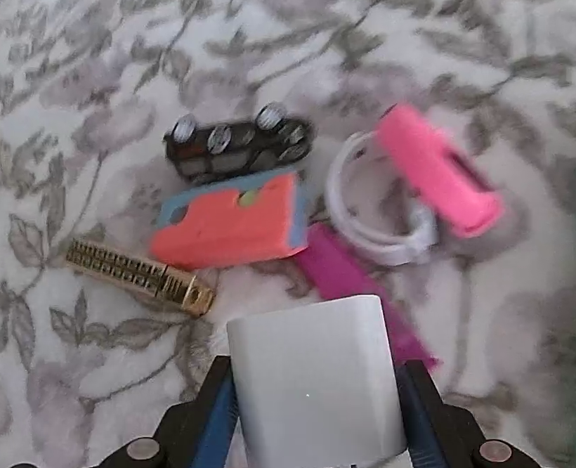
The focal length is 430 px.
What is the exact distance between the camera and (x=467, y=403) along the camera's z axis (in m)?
0.152

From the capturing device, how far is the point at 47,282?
0.741 ft

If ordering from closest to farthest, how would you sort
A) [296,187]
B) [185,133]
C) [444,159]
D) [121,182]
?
1. [444,159]
2. [296,187]
3. [185,133]
4. [121,182]

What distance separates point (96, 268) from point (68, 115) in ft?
0.507

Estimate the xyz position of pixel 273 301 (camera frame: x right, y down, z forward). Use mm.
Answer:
(-6, 30, 190)

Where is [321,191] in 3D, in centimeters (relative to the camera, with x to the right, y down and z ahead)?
(1.6, -2.0, 20.7)

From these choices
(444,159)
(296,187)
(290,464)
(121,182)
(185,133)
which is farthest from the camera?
(121,182)

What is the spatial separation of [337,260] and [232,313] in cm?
5.3

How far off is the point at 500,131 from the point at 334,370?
6.30 inches

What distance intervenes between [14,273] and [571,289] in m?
0.308

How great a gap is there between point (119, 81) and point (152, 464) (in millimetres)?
282

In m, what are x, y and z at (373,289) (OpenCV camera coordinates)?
(0.035, 0.023, 0.177)

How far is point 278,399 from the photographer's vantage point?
0.103 metres

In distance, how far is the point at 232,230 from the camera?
0.178 metres

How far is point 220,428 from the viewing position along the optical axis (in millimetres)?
92

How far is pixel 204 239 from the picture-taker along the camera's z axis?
0.598 ft

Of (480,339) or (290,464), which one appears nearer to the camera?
(290,464)

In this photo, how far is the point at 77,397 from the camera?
192 millimetres

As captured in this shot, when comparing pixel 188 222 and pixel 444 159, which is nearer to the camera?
pixel 444 159

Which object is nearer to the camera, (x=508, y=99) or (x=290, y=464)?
(x=290, y=464)

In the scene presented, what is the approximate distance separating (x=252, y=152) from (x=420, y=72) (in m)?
0.108

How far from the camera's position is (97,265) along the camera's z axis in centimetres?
19.8

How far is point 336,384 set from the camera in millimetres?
103
